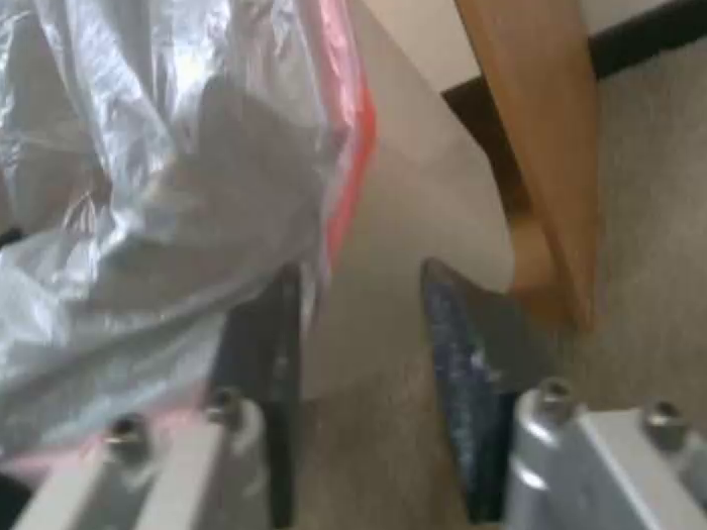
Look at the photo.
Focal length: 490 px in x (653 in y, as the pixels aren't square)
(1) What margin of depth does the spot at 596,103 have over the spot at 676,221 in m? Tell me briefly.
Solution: It's 0.13 m deeper.
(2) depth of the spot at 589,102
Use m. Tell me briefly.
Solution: 0.65 m from the camera.
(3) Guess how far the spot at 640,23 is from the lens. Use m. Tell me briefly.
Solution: 0.68 m from the camera.
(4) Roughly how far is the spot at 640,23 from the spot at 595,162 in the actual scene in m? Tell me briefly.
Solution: Around 0.16 m.
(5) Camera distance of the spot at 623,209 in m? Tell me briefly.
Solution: Roughly 0.61 m.
